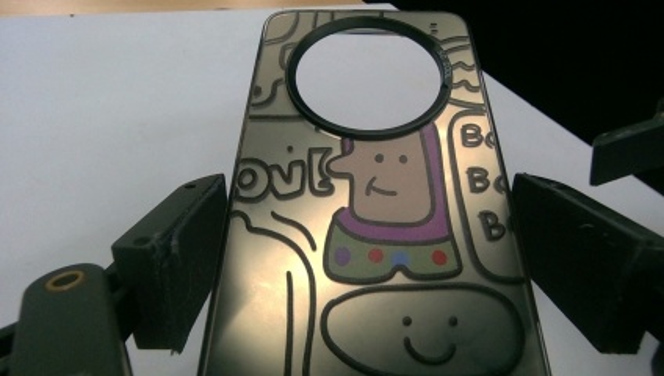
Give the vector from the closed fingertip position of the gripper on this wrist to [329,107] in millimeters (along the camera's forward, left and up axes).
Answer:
(171, 12, 69)

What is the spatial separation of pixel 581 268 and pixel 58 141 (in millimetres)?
235

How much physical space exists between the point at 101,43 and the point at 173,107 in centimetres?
8.3

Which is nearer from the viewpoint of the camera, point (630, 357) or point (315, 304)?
point (315, 304)

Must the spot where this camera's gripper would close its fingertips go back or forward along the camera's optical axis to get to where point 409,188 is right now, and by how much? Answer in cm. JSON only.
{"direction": "back", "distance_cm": 2.8}

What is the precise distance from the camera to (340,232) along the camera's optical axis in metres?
0.080

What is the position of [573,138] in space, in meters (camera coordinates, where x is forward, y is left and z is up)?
(0.384, -0.275, 0.056)

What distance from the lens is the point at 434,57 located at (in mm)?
110

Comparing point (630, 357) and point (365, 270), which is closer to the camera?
point (365, 270)

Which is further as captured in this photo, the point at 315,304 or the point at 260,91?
the point at 260,91

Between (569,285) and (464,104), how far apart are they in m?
0.053

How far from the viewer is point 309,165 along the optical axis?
8.8 centimetres

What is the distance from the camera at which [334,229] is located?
80 mm

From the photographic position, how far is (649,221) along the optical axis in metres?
0.314

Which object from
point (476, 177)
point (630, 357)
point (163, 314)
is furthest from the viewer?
point (630, 357)

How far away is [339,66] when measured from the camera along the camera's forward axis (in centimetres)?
33.2

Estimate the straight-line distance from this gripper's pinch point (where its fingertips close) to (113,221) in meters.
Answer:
0.129

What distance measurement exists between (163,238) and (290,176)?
0.034 metres

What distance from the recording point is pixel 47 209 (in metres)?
0.160

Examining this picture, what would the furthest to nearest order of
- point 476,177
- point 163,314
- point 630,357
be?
point 630,357 → point 476,177 → point 163,314

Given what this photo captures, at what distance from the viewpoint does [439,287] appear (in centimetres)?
7.4

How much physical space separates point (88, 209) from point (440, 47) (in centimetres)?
17.4

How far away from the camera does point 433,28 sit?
115mm

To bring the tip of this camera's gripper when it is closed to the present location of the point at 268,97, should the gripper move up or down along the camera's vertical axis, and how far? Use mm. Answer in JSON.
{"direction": "up", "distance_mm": 28}

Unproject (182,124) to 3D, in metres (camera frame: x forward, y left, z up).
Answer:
(0.220, 0.097, 0.041)

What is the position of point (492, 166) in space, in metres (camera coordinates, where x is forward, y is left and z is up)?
(0.087, -0.041, 0.006)

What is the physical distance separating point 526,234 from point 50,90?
0.261 m
